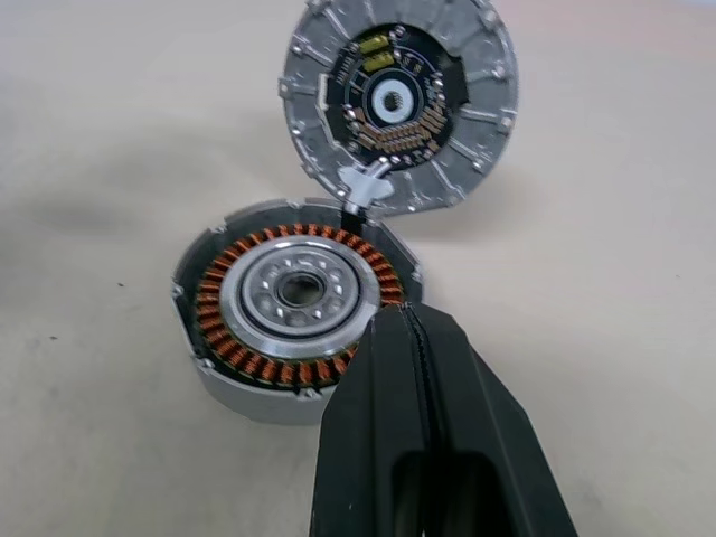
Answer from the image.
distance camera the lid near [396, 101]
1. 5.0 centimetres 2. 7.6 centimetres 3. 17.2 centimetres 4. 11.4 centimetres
3. 17.2 centimetres
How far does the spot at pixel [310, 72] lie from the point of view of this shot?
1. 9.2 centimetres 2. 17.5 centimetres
2. 17.5 centimetres
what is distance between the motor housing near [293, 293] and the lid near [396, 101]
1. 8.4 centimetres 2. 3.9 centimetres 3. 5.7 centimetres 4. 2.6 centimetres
1. 8.4 centimetres
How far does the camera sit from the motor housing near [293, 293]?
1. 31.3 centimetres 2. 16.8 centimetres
2. 16.8 centimetres
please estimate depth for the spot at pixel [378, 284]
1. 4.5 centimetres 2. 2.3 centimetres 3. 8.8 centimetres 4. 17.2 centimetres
4. 17.2 centimetres
